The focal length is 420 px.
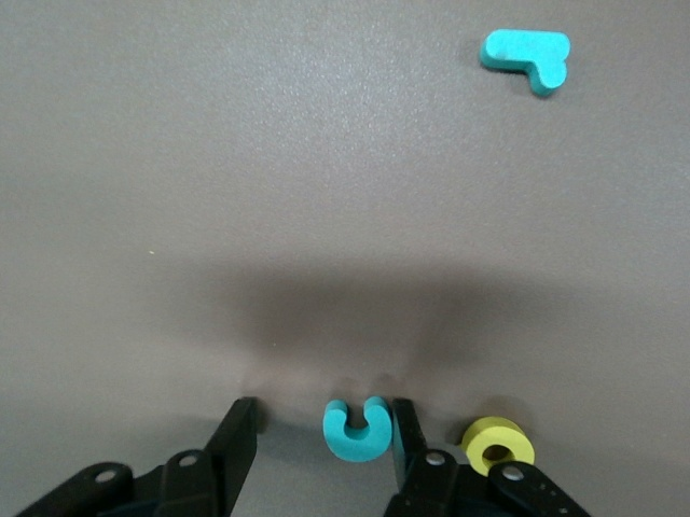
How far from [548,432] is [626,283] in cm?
6.0

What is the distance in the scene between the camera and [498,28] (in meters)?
0.13

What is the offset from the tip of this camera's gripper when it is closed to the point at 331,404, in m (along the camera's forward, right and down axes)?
(-0.014, 0.004, -0.011)

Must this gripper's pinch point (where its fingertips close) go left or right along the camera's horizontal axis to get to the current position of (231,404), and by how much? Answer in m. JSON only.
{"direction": "left", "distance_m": 0.033}

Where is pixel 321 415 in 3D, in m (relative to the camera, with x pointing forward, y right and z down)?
(0.154, -0.010, 0.056)

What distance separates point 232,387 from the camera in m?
0.15

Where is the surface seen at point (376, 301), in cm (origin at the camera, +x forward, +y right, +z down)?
(14.7, 1.0, 1.3)

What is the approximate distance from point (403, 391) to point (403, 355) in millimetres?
14

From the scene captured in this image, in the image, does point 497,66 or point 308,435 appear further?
point 308,435

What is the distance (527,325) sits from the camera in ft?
0.48

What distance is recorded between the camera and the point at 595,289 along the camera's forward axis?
0.14 m

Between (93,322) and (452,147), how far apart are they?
14.2 cm

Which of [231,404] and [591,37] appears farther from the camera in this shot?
[231,404]

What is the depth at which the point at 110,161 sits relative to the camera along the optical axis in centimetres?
14.3

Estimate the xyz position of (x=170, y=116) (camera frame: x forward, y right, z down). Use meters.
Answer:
(0.140, -0.060, -0.049)

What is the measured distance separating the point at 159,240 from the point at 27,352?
0.225ft

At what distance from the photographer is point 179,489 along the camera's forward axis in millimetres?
99

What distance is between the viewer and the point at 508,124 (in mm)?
136

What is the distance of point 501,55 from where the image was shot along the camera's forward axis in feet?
0.41

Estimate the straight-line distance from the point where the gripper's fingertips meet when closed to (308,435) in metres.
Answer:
0.01

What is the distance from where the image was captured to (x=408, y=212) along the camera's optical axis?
0.464ft

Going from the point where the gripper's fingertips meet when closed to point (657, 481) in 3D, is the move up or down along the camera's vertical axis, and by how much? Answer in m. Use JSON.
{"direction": "down", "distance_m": 0.018}

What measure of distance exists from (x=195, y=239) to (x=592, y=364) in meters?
0.15

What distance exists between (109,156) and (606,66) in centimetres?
16.7
